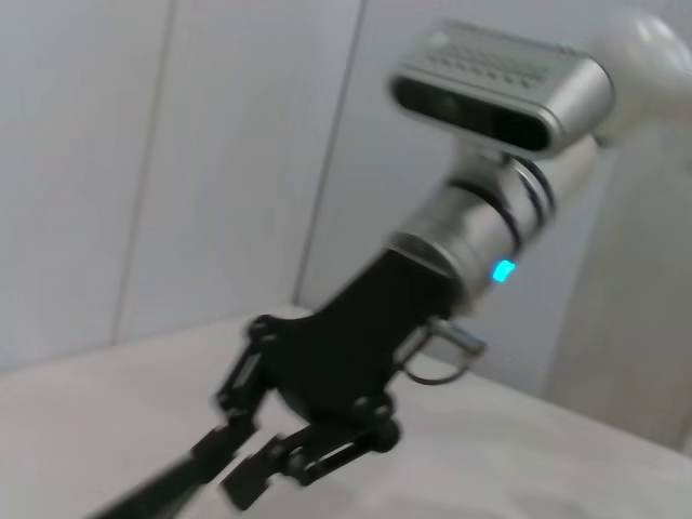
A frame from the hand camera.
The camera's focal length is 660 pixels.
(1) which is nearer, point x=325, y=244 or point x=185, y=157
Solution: point x=185, y=157
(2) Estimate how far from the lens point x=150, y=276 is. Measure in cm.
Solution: 71.9
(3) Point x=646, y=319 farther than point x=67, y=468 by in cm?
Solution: 109.5
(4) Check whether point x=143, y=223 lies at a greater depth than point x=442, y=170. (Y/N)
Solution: N.
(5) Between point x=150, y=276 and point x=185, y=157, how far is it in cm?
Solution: 13.5
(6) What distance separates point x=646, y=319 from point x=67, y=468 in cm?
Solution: 141.6
